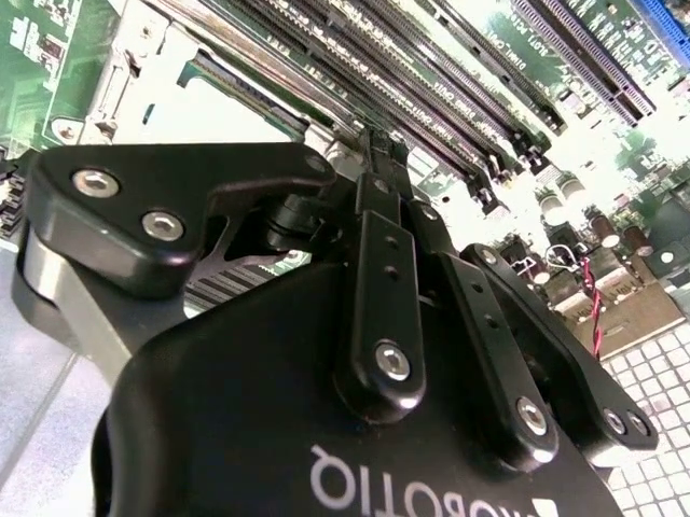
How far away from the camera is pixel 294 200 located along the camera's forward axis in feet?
0.367

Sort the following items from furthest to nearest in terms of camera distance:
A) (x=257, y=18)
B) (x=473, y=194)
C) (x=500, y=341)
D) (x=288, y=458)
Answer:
(x=473, y=194)
(x=257, y=18)
(x=500, y=341)
(x=288, y=458)

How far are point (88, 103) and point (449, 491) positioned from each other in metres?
0.155

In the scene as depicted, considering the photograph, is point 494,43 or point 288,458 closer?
point 288,458

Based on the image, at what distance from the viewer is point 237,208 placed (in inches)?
3.94

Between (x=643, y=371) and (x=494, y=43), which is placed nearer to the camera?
(x=494, y=43)

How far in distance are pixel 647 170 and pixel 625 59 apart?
1.78 inches

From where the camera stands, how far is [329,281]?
9.0cm

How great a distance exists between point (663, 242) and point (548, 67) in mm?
88

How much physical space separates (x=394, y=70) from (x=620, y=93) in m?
0.068

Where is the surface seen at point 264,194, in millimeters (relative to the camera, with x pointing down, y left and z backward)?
(-15, 19, -104)

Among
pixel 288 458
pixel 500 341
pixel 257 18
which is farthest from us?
pixel 257 18

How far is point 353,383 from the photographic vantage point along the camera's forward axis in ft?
0.218

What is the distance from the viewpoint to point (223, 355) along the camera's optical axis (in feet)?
0.212

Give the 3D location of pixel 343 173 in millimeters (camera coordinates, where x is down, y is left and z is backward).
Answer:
(-26, 0, -135)

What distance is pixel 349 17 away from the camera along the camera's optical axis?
0.396 feet

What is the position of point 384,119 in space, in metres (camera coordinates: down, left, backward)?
(-0.046, -0.014, -0.142)

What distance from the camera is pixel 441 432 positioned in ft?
0.238

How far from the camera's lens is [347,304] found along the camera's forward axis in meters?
0.082

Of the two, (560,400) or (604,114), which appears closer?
(560,400)

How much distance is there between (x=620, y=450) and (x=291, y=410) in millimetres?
71

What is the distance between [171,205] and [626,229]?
0.171 meters

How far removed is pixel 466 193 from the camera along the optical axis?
0.162 metres
